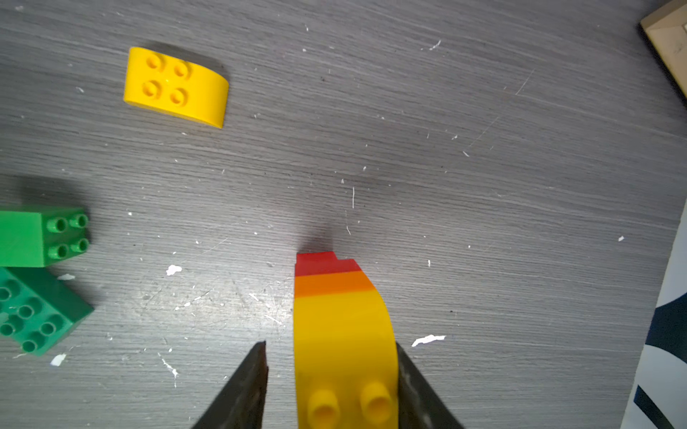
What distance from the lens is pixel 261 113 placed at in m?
0.182

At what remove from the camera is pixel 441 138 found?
0.205 metres

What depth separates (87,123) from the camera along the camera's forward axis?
16.7 centimetres

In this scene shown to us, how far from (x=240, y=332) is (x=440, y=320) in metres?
0.179

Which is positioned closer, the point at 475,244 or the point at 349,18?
the point at 349,18

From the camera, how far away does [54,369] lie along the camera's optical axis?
7.14 inches

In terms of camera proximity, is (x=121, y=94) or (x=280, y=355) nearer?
(x=121, y=94)

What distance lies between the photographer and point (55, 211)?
0.150 meters

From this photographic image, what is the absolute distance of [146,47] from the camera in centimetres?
16.7

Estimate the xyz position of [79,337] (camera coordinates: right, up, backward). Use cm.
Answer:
(-19.1, -8.6, -18.1)

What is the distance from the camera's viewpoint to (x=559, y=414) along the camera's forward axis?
0.861 feet

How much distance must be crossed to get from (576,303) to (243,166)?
1.143 feet

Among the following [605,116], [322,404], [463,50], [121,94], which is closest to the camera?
[322,404]

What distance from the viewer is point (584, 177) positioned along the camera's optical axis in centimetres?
23.2

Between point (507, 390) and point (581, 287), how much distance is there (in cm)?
12.5

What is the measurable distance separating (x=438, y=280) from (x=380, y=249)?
0.063 metres

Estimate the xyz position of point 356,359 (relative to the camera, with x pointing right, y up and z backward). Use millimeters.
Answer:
(8, -44, -79)
